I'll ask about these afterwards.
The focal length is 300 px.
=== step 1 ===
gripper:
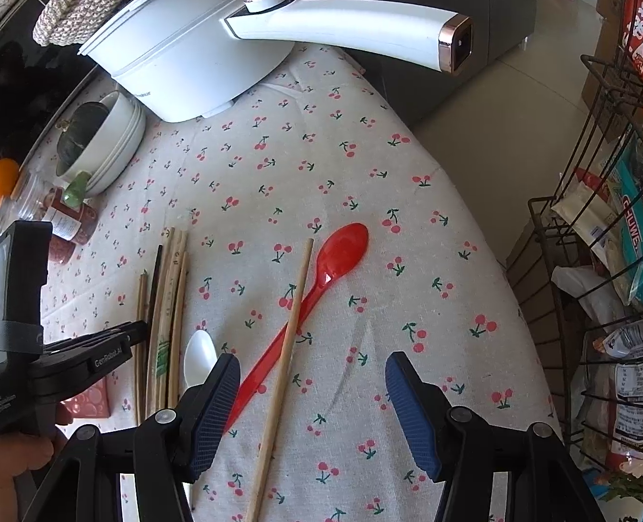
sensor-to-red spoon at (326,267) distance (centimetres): 19
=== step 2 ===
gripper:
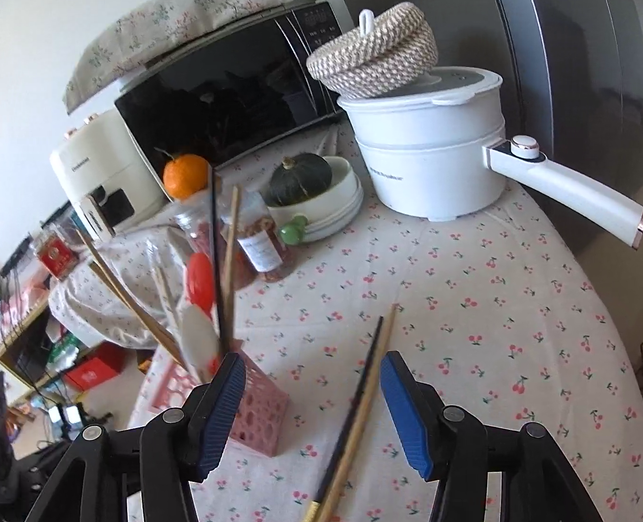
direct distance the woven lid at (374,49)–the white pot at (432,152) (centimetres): 13
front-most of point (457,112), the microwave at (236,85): point (457,112)
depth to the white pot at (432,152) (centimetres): 31
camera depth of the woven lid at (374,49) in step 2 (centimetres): 25
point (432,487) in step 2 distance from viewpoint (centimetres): 16
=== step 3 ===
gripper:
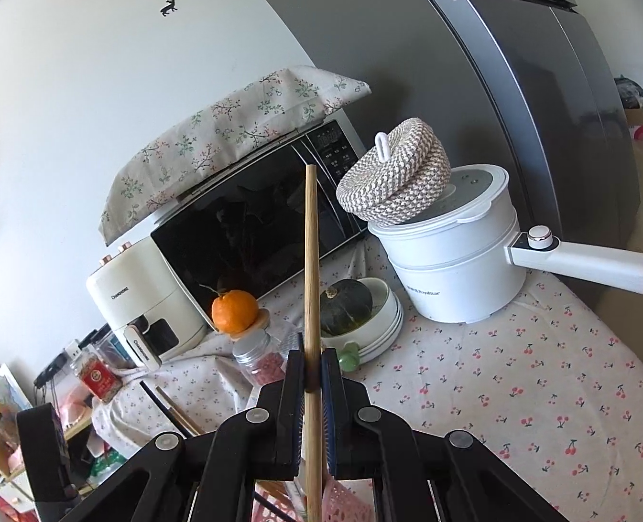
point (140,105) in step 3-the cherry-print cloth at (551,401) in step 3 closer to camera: cherry-print cloth at (551,401) in step 3
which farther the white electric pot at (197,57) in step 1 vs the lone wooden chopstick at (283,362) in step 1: white electric pot
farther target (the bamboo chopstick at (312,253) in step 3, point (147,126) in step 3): point (147,126) in step 3
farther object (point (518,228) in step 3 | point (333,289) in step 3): point (333,289) in step 3
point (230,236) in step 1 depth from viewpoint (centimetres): 23
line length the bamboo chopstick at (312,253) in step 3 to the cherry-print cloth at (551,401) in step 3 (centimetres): 31
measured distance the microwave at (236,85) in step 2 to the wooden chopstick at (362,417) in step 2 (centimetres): 55
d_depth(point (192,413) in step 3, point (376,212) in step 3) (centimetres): 22
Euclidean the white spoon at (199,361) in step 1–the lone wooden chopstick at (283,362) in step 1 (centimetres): 6
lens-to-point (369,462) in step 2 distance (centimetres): 20
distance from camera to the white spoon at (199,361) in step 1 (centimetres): 19
